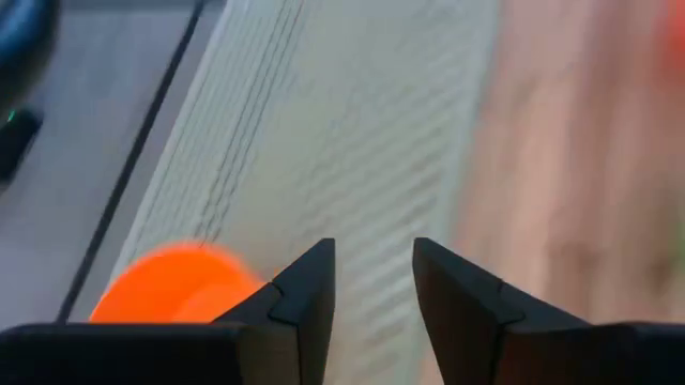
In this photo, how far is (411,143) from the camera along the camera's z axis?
1.146 feet

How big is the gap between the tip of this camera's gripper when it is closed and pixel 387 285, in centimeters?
21.6

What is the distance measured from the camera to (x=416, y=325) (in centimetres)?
29.6

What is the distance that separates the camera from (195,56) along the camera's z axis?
1782mm

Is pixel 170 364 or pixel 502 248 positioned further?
pixel 502 248

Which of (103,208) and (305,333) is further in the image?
(103,208)

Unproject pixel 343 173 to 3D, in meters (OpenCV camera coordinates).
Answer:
(-0.002, -0.023, 0.361)

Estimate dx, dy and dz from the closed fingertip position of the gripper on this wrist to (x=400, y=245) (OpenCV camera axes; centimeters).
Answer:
(4.2, 2.7, 21.2)

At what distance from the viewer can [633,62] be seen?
30.4cm

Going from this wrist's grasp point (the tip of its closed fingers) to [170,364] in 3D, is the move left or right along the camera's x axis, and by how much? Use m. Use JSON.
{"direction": "left", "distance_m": 0.028}

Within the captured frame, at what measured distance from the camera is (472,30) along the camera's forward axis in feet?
1.202

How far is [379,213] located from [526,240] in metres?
0.130

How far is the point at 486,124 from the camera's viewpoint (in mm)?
330

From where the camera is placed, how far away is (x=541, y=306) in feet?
0.210

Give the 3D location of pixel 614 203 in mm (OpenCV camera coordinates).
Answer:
(217, 6, 275)

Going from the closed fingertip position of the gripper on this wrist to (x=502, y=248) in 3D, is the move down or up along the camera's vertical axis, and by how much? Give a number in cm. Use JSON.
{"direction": "down", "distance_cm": 2.6}

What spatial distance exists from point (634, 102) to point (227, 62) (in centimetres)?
37.7

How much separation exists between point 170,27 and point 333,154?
6.709ft

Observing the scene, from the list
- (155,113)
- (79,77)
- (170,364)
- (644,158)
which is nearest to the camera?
(170,364)

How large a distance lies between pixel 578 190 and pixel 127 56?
238.0cm

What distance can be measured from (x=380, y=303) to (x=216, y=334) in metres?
0.292

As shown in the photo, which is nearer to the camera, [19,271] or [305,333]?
[305,333]

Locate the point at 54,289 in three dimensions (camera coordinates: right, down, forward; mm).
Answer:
(-1368, 440, 1613)

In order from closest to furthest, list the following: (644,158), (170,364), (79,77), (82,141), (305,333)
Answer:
(170,364) < (305,333) < (644,158) < (82,141) < (79,77)

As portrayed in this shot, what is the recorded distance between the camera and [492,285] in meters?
0.073

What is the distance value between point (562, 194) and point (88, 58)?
2690 millimetres

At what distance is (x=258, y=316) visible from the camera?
60 millimetres
